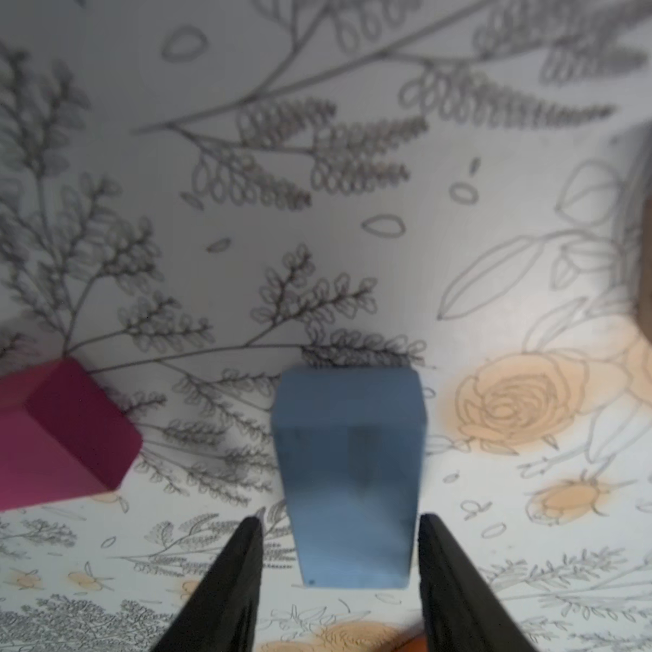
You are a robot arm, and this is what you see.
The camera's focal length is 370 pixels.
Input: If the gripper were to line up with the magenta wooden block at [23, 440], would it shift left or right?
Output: left
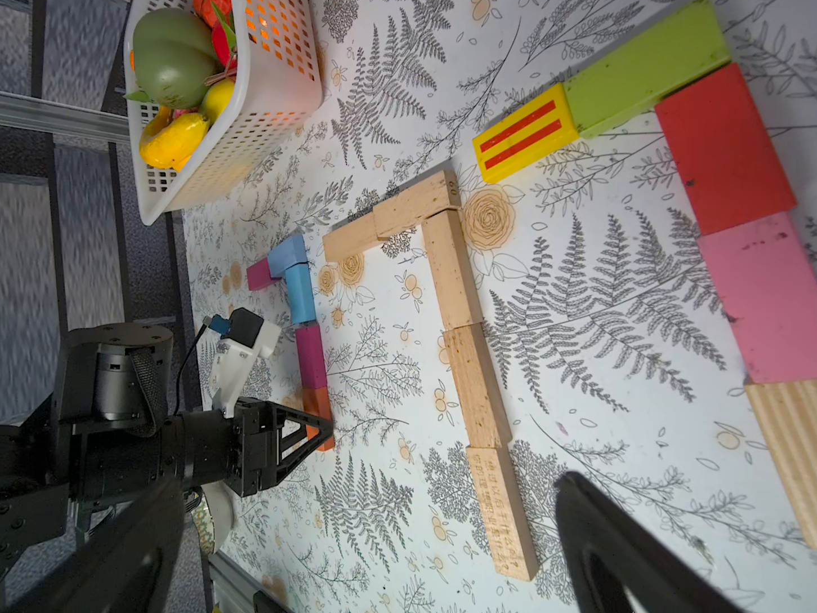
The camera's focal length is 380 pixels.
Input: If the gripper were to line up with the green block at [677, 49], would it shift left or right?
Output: right
